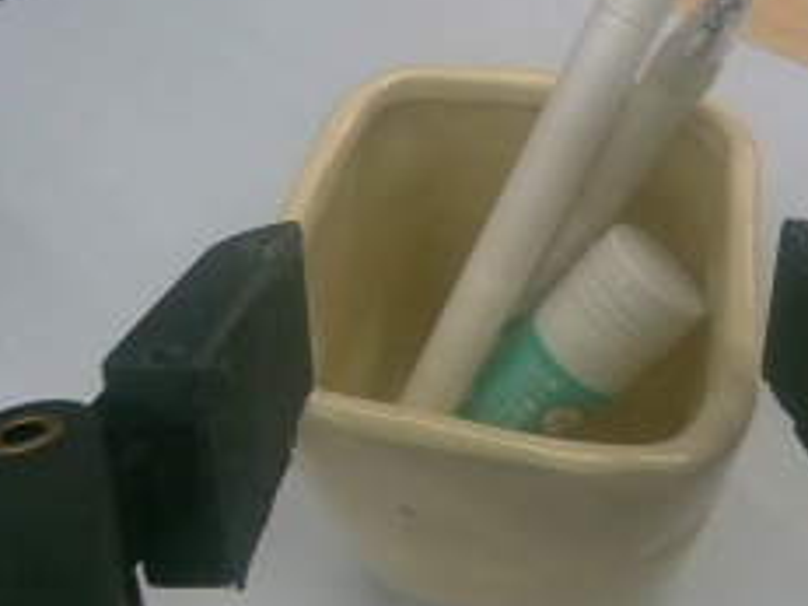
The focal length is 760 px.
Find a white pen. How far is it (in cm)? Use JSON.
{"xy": [568, 138], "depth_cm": 14.0}
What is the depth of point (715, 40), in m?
0.12
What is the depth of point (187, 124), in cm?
31.5
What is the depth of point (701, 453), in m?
0.11
